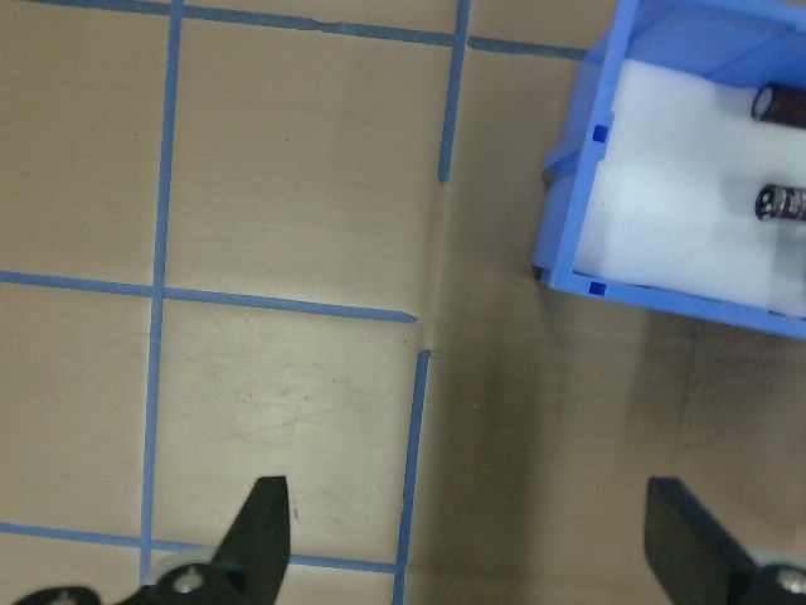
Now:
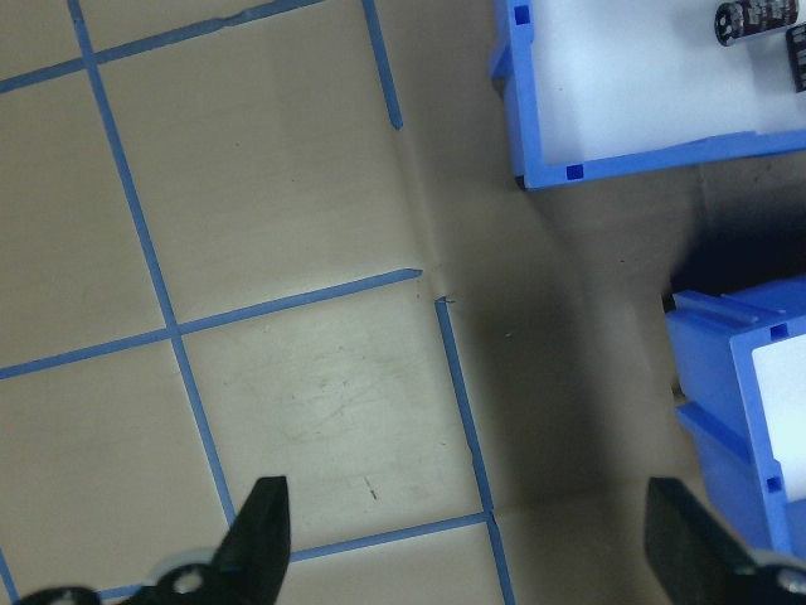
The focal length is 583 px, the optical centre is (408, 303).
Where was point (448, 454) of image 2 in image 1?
[380, 499]
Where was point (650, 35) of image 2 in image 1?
[697, 185]
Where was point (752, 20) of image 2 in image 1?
[791, 208]
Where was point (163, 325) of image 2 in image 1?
[149, 283]
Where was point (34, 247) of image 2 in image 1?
[51, 163]
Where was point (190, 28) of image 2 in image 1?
[283, 17]
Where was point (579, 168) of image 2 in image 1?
[603, 287]
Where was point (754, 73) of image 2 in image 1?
[776, 253]
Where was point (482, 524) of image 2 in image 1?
[390, 576]
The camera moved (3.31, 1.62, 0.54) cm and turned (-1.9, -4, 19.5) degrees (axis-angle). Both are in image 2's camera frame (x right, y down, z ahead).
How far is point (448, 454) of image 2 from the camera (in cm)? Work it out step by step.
Match in image 1: (380, 499)
Lens distortion: small
Without the rotation = (380, 499) rotated by (1.9, 4, -19.5) degrees = (483, 470)
Disparity in x = 483 - 448 = 35 px
Pixels from centre = 483 - 408 = 75 px
Depth = (focal length × move right - pixels from centre × move ahead) / disparity = (583 × 3.31 - 75 × 0.54) / 35 = (1929.73 - 40.5) / 35 = 1889.23 / 35 = 54.0 cm
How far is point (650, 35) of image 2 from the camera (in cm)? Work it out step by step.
Match in image 1: (697, 185)
Lens distortion: small
Without the rotation = (697, 185) rotated by (1.9, 4, -19.5) degrees = (689, 59)
Disparity in x = 689 - 650 = 39 px
Pixels from centre = 689 - 408 = 281 px
Depth = (focal length × move right - pixels from centre × move ahead) / disparity = (583 × 3.31 - 281 × 0.54) / 39 = (1929.73 - 151.74) / 39 = 1777.99 / 39 = 45.6 cm
